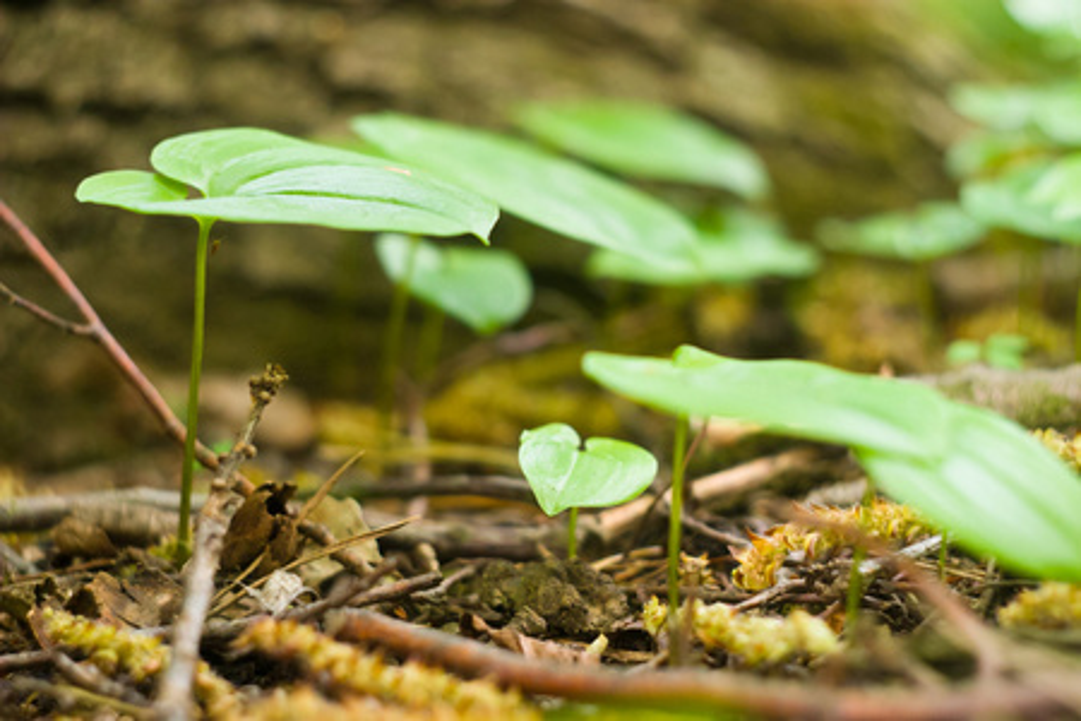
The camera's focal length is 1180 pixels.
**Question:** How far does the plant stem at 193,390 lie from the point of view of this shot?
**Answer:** Around 20.0 centimeters.

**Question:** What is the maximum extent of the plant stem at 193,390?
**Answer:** It's 6.0 centimeters long.

